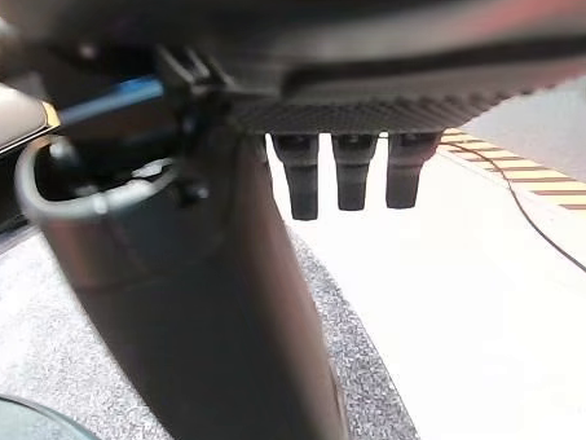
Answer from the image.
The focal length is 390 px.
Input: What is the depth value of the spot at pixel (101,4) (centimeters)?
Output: 4.8 centimeters.
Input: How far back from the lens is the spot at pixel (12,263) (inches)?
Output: 45.4 inches.
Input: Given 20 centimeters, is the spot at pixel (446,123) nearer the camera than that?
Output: Yes.
